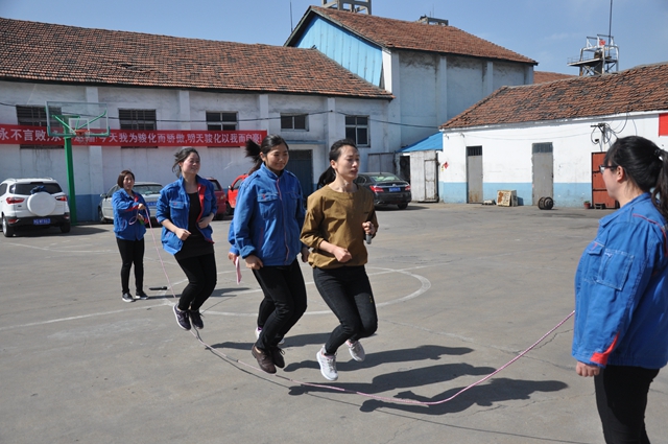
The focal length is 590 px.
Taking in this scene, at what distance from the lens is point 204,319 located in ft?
22.8

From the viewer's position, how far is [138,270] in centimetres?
819

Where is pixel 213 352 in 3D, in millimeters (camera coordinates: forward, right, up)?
(5559, -1138, -1232)

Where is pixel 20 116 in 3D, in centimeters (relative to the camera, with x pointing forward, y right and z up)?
(2364, -1260, 423)

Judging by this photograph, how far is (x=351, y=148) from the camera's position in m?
4.57

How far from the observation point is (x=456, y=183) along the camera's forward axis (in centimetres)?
2845

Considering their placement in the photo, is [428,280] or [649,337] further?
[428,280]

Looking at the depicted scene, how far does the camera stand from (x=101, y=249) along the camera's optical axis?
14.5 metres

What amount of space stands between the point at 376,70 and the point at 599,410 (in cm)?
3215

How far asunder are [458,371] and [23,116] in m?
23.9

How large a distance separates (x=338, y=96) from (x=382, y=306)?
24989mm

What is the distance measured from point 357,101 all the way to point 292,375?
28101mm

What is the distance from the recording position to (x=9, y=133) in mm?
22828

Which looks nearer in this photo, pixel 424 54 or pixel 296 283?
pixel 296 283

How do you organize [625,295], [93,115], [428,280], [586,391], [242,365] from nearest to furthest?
[625,295]
[586,391]
[242,365]
[428,280]
[93,115]

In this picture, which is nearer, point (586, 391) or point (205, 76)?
point (586, 391)

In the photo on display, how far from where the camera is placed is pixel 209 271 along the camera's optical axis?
19.6 feet

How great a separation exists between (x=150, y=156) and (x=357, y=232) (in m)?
23.4

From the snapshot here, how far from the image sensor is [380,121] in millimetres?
32750

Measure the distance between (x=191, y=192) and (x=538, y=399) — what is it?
150 inches

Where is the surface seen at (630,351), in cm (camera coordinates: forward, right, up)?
(250, 126, -55)

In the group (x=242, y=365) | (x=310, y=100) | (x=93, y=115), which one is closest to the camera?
(x=242, y=365)

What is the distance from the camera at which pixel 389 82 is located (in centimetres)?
3272
